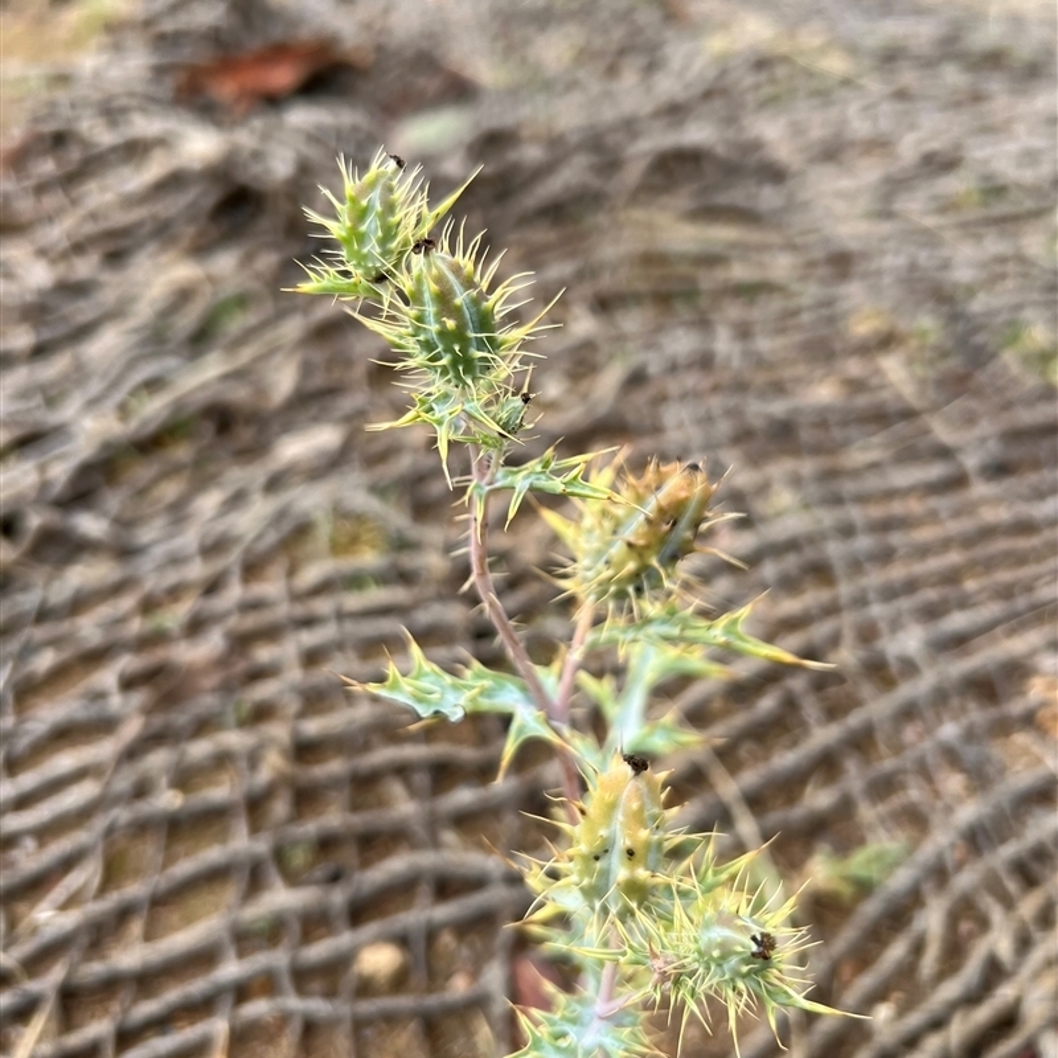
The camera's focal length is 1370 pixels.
Judging from the image, the green seed pod @ [620, 837] is about 1.1 inches long.
Width-wise, the spiny seed pod @ [717, 947] comes in at 1.3 inches.
The real-world width of the green seed pod @ [620, 837] is close to 0.6 inches.
Comparing the spiny leaf @ [694, 632] and the green seed pod @ [620, 837], the more distant object is the spiny leaf.
